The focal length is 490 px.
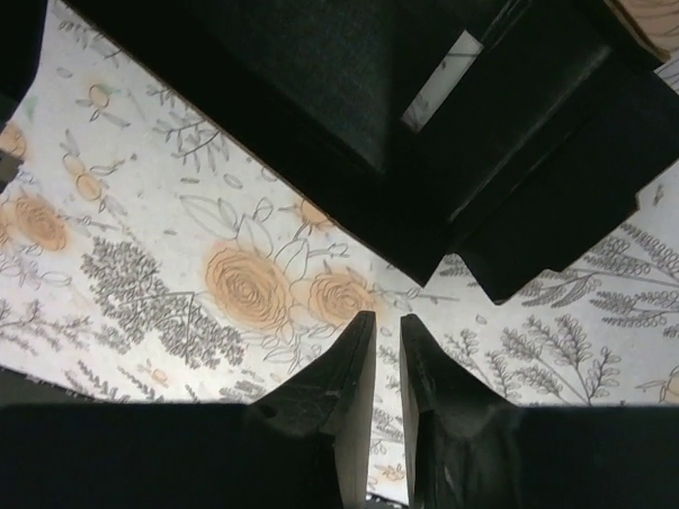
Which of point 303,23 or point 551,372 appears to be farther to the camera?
point 551,372

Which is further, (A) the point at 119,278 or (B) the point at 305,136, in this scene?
(A) the point at 119,278

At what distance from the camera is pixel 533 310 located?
15.6cm

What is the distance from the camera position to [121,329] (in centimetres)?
25.1

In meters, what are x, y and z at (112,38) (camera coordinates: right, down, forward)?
(-0.059, -0.057, 0.135)

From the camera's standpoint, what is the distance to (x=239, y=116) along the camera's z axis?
143mm

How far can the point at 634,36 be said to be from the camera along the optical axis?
0.341 feet

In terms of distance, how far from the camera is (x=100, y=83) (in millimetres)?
181

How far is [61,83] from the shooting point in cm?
18.8

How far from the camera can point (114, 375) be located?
275mm

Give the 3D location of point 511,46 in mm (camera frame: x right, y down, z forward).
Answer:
(43, -52, 119)

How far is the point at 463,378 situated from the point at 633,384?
101mm

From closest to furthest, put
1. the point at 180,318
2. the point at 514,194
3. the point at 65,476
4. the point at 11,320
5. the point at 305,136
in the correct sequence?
1. the point at 65,476
2. the point at 514,194
3. the point at 305,136
4. the point at 180,318
5. the point at 11,320

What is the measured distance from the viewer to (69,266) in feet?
0.79

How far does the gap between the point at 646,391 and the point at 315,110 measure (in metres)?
0.14

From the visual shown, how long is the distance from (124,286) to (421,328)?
16.0 centimetres

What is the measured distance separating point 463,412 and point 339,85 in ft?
0.34

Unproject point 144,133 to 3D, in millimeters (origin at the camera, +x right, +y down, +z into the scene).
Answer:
(-70, -44, 184)

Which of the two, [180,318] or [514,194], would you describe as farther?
[180,318]

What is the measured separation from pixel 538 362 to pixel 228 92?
13.4 centimetres

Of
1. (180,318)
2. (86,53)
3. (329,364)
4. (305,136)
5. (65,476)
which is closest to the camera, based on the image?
(65,476)

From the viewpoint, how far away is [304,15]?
13.9 cm

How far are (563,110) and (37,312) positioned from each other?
0.894ft
